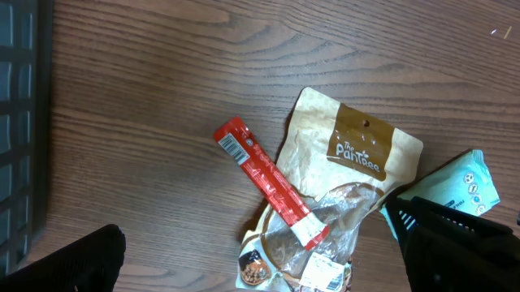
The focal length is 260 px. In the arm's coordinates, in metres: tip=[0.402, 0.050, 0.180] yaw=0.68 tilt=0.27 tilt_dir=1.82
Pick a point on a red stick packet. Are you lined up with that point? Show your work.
Red stick packet: at (233, 136)
Where the gripper would land: (240, 143)
Offset right in the picture ≈ -0.006 m
Offset up in the picture ≈ 0.007 m
Picture right, in the arm's axes = (cos(yaw), sin(yaw)) = (cos(0.68), sin(0.68)) = (0.778, 0.629)
Picture up, in the arm's axes = (-sin(yaw), cos(yaw)) = (-0.629, 0.778)
Move = offset right × picture right + offset up × picture up = -0.006 × (0.778, 0.629) + 0.007 × (-0.629, 0.778) = (-0.009, 0.002) m
Goal = tip + move = (0.402, 0.050) + (-0.009, 0.002) = (0.393, 0.052) m
Distance to move = √((-0.009)² + 0.002²) = 0.009 m
Lined up (within 0.02 m)? 0.009 < 0.02, so yes
